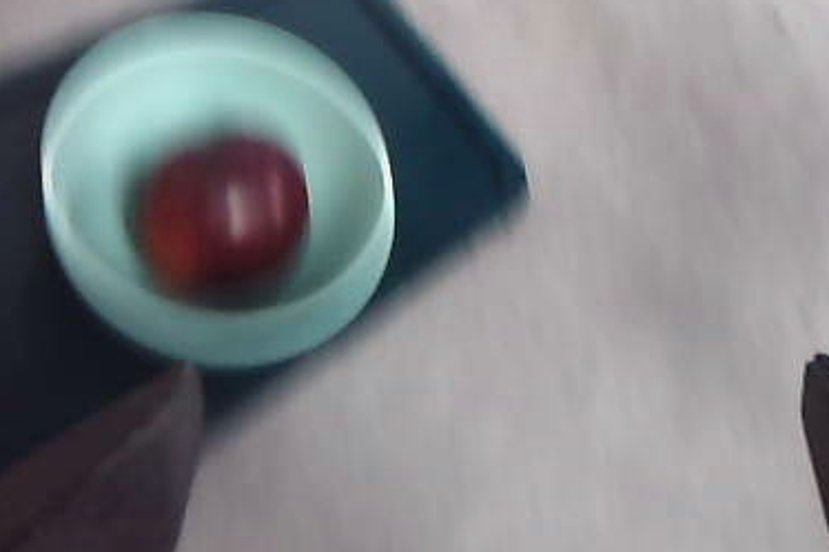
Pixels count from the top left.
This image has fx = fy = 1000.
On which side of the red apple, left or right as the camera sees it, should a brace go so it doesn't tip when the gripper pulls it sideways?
right

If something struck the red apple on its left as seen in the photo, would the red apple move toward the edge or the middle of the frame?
the middle

